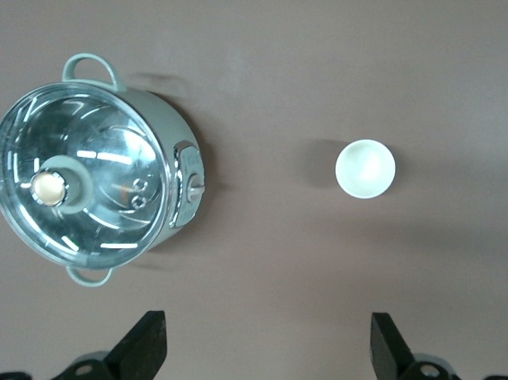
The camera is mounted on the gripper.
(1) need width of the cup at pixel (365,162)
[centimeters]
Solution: 7.7
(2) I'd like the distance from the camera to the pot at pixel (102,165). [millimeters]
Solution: 496
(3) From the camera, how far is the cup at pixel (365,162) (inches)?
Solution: 18.7
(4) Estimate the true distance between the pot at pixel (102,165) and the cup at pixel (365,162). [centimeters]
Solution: 37.3
